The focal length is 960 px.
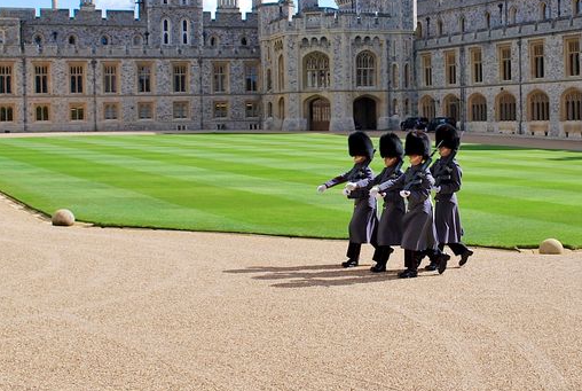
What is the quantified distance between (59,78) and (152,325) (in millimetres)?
59844

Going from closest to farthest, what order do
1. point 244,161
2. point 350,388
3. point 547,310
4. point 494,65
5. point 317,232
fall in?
point 350,388 → point 547,310 → point 317,232 → point 244,161 → point 494,65

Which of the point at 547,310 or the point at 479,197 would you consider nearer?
the point at 547,310

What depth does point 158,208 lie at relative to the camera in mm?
15641

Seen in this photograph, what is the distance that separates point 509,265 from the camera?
10.1 meters

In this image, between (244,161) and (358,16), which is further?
(358,16)

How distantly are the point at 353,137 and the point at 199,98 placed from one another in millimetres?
58210

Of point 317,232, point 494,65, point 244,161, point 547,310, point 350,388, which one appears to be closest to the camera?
point 350,388

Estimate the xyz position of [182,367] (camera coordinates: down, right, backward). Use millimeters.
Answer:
(1131, -706, -6534)

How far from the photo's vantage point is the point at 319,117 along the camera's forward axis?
62.2m

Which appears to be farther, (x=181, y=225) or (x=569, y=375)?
(x=181, y=225)

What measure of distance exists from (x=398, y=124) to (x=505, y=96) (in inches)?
370

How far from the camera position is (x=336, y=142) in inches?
1515

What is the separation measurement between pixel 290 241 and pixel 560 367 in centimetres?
610

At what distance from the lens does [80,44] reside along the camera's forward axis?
66587 millimetres

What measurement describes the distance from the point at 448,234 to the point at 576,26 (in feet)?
127

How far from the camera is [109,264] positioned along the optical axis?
1054 cm

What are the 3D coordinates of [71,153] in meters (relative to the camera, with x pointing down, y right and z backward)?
(-1.44, -7.28, -33.02)

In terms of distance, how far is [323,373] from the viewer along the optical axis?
6307 mm

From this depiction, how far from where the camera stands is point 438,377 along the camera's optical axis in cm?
614

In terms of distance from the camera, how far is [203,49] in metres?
68.0

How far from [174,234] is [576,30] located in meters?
37.6

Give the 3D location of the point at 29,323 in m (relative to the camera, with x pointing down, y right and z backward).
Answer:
(1.00, -2.04, -7.88)
